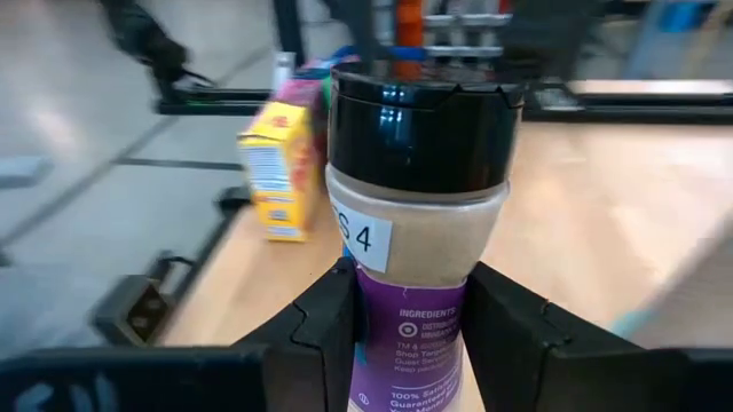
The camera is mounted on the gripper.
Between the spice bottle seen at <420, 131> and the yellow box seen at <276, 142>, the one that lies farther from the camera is the yellow box.
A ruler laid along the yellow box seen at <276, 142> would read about 14.2cm.
